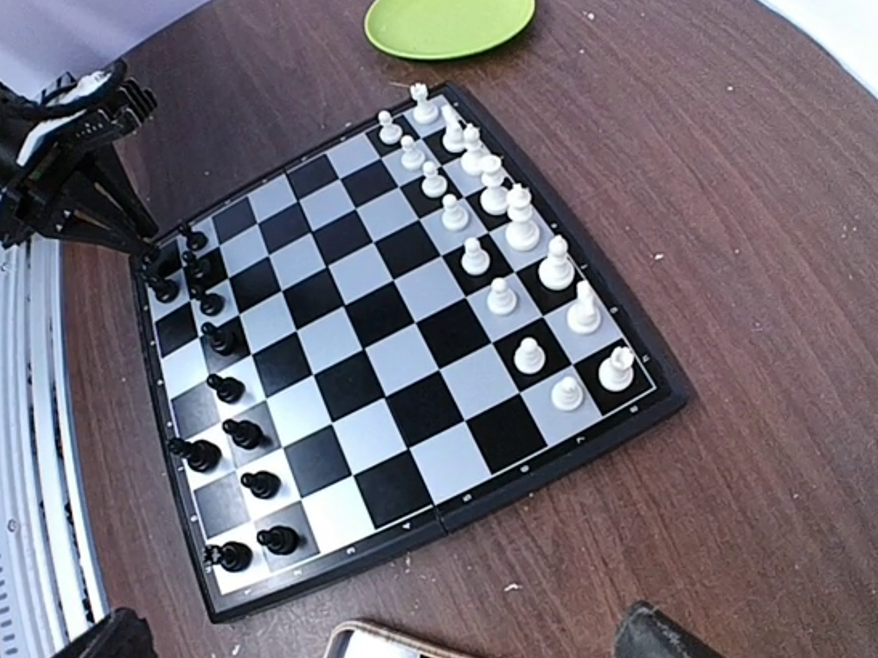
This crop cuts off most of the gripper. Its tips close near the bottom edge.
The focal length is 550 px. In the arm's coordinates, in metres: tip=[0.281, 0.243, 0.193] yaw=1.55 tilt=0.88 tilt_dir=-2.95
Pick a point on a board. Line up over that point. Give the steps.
Board: at (402, 421)
Going straight down, the gripper lands at: (470, 609)
Gap right in the image ≈ -0.029 m
Gap up in the image ≈ 0.098 m
Image right, in the arm's axes = (cos(yaw), sin(yaw)) = (cos(1.55), sin(1.55)) = (0.021, 1.000)
Image up, in the arm's axes = (-sin(yaw), cos(yaw)) = (-1.000, 0.021)
Move = gap right × image right + gap up × image up = -0.029 × (0.021, 1.000) + 0.098 × (-1.000, 0.021) = (-0.099, -0.027) m
Target = tip + move = (0.281, 0.243) + (-0.099, -0.027) = (0.182, 0.216) m
Distance to move = √((-0.099)² + (-0.027)²) = 0.103 m
Lined up to begin with (within 0.02 m)? 0.103 ≥ 0.02, so no
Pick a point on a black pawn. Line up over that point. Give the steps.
Black pawn: at (280, 541)
Going straight down, the gripper lands at: (470, 609)
Gap right in the image ≈ -0.094 m
Gap up in the image ≈ 0.037 m
Image right, in the arm's axes = (cos(yaw), sin(yaw)) = (cos(1.55), sin(1.55)) = (0.021, 1.000)
Image up, in the arm's axes = (-sin(yaw), cos(yaw)) = (-1.000, 0.021)
Move = gap right × image right + gap up × image up = -0.094 × (0.021, 1.000) + 0.037 × (-1.000, 0.021) = (-0.039, -0.093) m
Target = tip + move = (0.281, 0.243) + (-0.039, -0.093) = (0.242, 0.150) m
Distance to move = √((-0.039)² + (-0.093)²) = 0.101 m
Lined up to begin with (within 0.02 m)? 0.101 ≥ 0.02, so no
